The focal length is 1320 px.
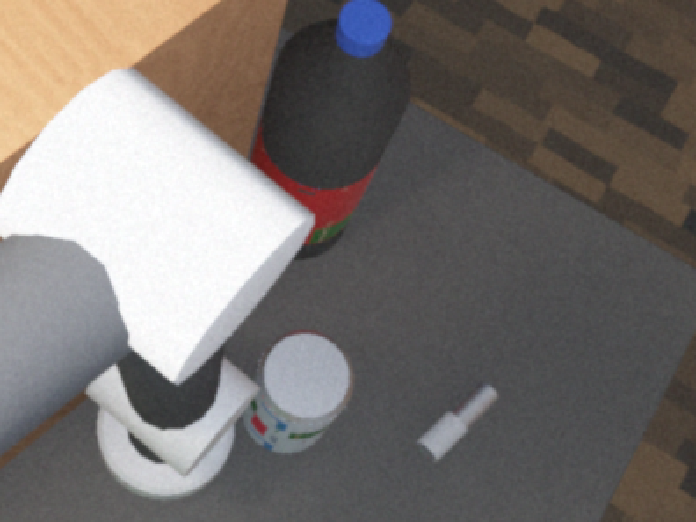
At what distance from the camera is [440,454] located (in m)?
0.997

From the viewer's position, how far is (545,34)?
221.4 centimetres

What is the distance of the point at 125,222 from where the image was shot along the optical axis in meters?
0.421

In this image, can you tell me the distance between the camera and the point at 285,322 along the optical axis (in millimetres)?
1026

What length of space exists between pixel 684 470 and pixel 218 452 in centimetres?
123.7

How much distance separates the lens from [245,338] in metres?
1.016

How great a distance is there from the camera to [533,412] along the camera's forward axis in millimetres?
1038

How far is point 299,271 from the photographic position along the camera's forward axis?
3.415 ft

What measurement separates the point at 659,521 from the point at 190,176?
169.4 centimetres

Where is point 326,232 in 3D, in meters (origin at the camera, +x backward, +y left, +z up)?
(-0.991, 0.017, 0.021)

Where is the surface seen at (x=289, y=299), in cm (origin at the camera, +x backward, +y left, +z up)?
(-103.2, 4.6, -3.0)

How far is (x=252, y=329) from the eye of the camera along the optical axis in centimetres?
102.0
